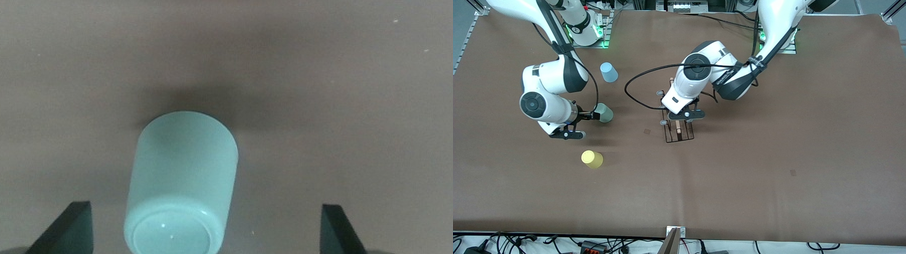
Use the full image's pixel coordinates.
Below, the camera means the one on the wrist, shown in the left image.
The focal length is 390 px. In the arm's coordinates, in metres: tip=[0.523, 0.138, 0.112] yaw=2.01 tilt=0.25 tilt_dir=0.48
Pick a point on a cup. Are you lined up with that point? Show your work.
Cup: at (182, 196)
Where the gripper would land: (217, 97)
Gap right in the picture ≈ -0.019 m
Gap up in the picture ≈ -0.026 m
Picture right, in the arm's axes = (cos(yaw), sin(yaw)) = (cos(2.01), sin(2.01)) = (-0.425, 0.905)
Picture up, in the arm's axes = (-sin(yaw), cos(yaw)) = (-0.905, -0.425)
Move = gap right × picture right + gap up × picture up = -0.019 × (-0.425, 0.905) + (-0.026) × (-0.905, -0.425) = (0.032, -0.006) m
Goal = tip + move = (0.523, 0.138) + (0.032, -0.006) = (0.555, 0.132) m
Length of the move = √(0.032² + (-0.006)²) = 0.033 m
Lined up (within 0.02 m)? 0.033 ≥ 0.02, so no
